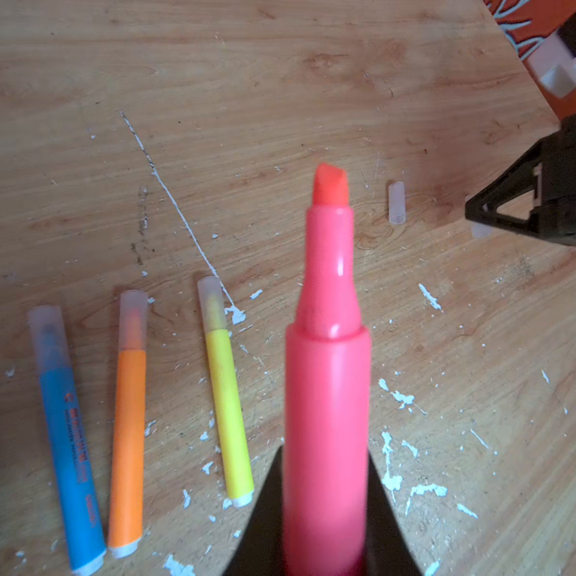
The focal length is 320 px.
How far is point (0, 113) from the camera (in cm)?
22.5
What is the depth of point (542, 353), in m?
0.32
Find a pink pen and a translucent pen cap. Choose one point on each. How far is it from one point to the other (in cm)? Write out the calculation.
Pink pen: at (328, 339), depth ~ 5.1 cm
Translucent pen cap: at (133, 303), depth ~ 20.6 cm
Offset in the image plane ~ 11.9 cm
Depth offset = 20.6 - 5.1 = 15.5 cm
Total distance = sqrt(offset in the image plane**2 + depth offset**2) = sqrt(11.9**2 + 15.5**2) = 19.5 cm
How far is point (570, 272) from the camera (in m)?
0.38
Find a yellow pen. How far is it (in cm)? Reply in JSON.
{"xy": [232, 435], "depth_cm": 20.1}
